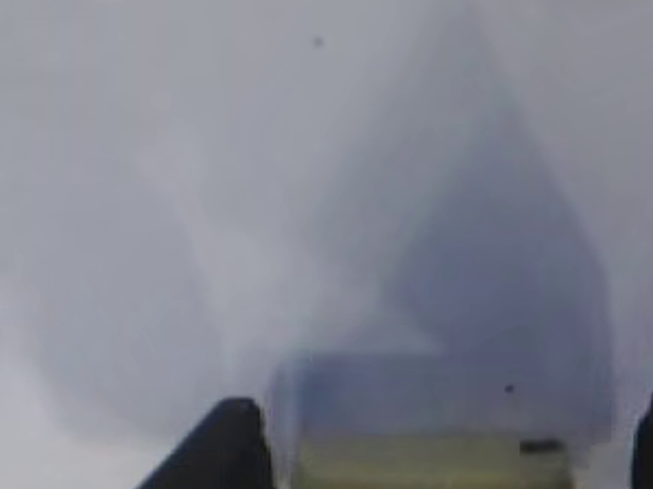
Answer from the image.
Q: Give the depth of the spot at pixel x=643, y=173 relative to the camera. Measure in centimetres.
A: About 11.9 cm
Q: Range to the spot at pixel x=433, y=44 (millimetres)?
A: About 119 mm
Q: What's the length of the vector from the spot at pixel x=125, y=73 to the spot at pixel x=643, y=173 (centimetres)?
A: About 6.0 cm
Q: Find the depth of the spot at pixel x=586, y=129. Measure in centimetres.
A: About 11.9 cm
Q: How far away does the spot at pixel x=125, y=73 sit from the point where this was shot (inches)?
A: About 4.9 in
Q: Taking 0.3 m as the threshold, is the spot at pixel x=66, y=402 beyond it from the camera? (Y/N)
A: N
